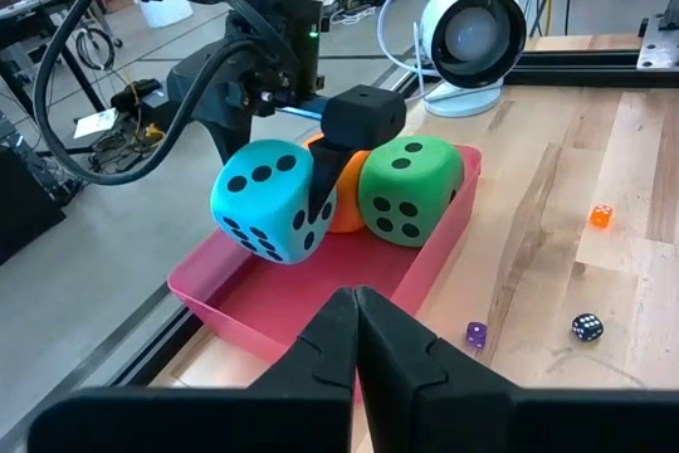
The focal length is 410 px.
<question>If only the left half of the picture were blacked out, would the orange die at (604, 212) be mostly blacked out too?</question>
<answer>No</answer>
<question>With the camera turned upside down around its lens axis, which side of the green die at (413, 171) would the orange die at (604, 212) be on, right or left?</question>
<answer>Left</answer>
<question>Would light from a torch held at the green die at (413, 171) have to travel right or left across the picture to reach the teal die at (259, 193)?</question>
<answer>Left</answer>
